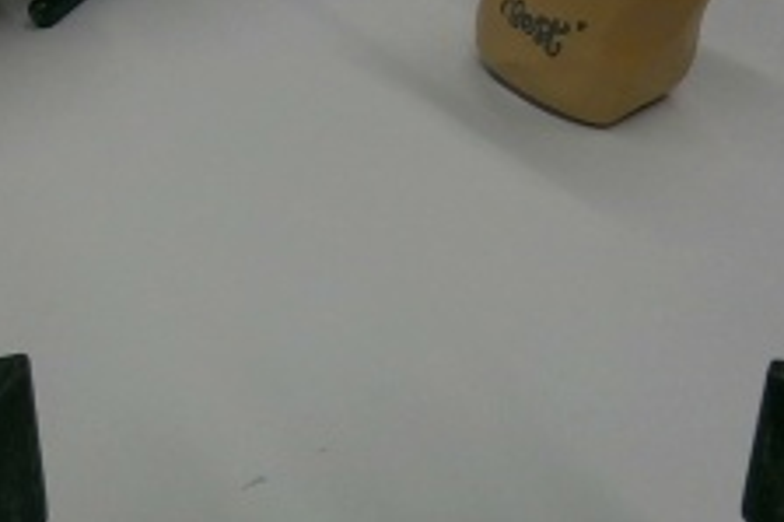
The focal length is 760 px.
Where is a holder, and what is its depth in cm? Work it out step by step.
Pixel: (603, 8)
Edges: (477, 22), (698, 22)
Apparent span = 698 - 477 = 221 px
Actual span ~ 8.0 cm
Distance = focal length * actual span / apparent span = 760 * 8.0 / 221 = 27.5 cm
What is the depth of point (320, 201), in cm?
26.1
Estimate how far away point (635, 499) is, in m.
0.184
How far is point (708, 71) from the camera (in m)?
0.319
